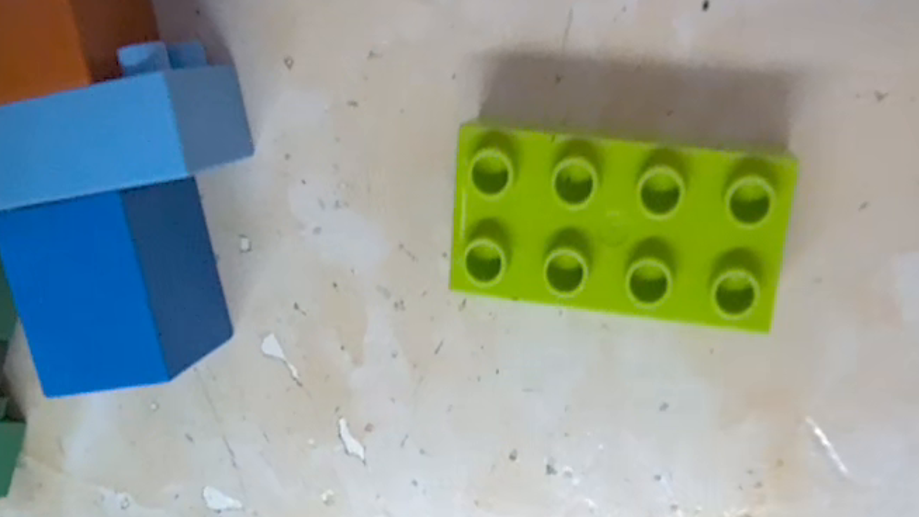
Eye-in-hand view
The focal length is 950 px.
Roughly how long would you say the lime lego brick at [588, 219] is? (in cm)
My estimate is 6.3cm.
